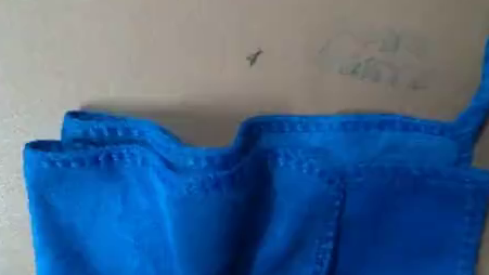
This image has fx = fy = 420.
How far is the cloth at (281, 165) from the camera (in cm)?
14.1
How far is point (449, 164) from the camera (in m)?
0.14
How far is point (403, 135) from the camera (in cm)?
13.8
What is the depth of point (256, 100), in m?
0.14
